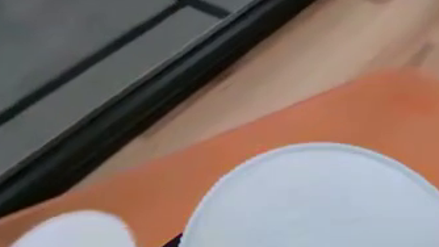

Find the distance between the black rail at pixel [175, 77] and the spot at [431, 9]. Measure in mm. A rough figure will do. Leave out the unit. 193
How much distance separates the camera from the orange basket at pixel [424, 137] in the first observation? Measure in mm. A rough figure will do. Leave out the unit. 151
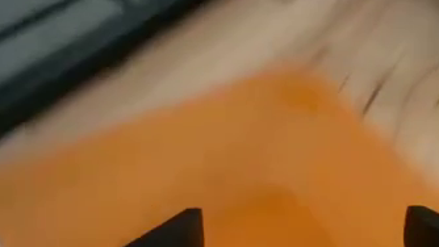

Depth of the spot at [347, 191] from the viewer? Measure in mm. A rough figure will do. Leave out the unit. 211
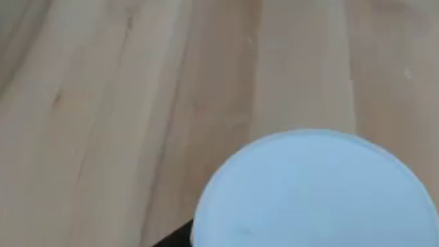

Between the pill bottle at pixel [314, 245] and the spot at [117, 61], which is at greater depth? spot at [117, 61]
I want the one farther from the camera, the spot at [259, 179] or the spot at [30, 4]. spot at [30, 4]
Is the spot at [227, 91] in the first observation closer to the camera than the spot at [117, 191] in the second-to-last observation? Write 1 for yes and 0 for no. 0
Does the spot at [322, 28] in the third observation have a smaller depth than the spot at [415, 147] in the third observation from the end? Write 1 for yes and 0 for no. 0
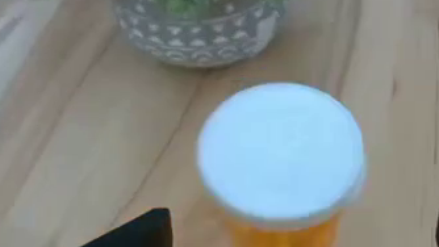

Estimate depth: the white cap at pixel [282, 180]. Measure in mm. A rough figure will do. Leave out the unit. 107
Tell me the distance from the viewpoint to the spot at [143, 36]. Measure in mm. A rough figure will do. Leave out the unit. 207
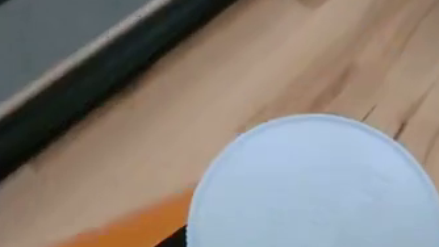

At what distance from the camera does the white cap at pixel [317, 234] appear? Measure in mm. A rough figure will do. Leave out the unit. 67
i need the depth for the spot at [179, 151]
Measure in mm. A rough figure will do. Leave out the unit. 241
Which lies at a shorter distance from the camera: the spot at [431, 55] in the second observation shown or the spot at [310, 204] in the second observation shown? spot at [310, 204] in the second observation shown
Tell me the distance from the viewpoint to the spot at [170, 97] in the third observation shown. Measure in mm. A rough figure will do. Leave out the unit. 193
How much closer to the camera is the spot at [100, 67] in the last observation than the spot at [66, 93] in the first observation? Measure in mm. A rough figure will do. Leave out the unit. 1591
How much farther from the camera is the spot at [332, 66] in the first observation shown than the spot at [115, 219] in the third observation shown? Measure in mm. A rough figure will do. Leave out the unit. 120
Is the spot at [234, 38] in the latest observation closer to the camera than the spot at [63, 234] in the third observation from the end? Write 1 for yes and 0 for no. 0
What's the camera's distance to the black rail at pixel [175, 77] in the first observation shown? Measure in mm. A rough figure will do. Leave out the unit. 278
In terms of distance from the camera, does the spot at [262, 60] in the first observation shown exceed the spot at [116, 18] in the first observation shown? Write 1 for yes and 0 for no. 0
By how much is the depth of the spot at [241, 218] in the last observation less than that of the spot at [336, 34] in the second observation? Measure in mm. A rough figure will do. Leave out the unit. 234
